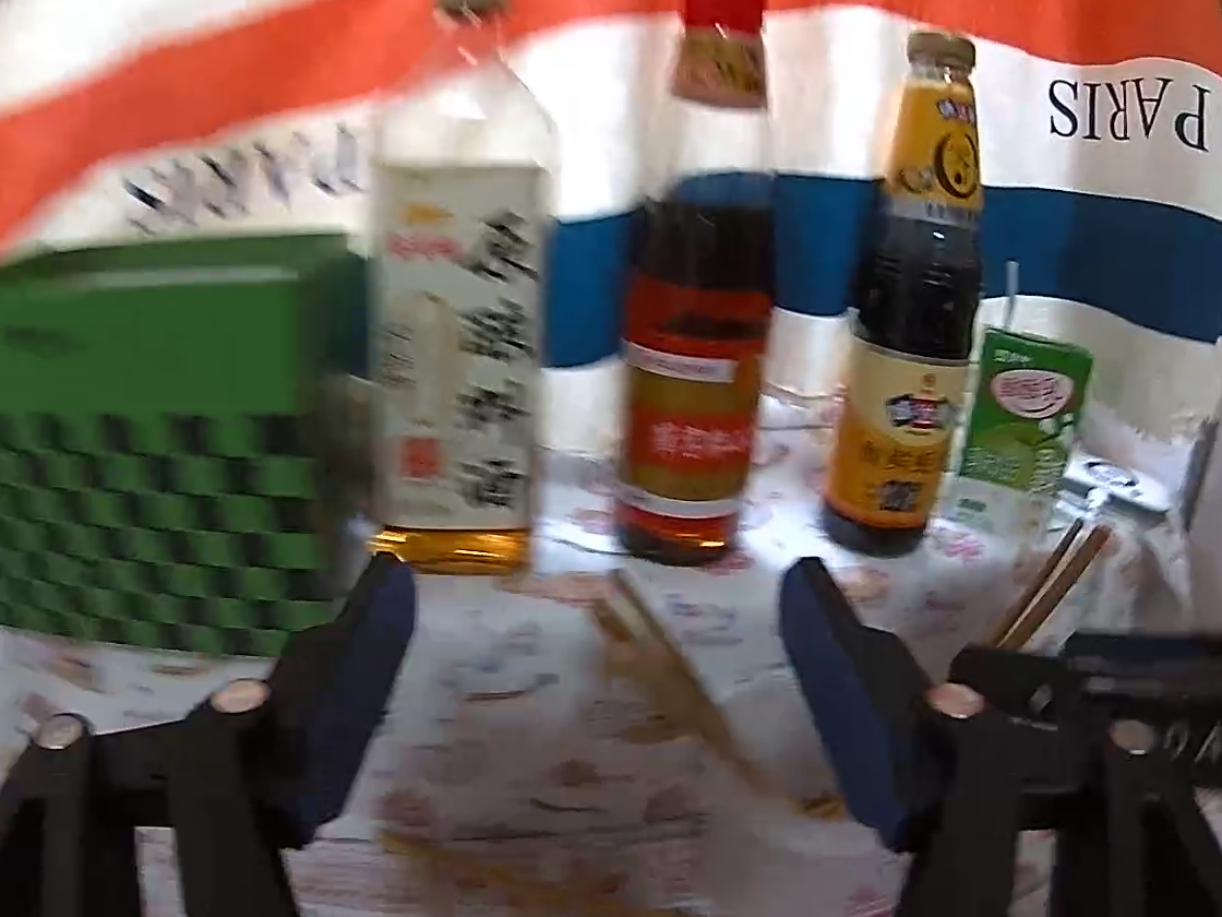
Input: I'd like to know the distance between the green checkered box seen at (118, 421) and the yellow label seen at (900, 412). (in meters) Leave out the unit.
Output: 0.298
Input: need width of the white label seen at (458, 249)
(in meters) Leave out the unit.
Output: 0.061
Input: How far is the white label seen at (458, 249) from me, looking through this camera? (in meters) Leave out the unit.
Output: 0.224
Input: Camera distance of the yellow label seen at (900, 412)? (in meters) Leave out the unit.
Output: 0.272
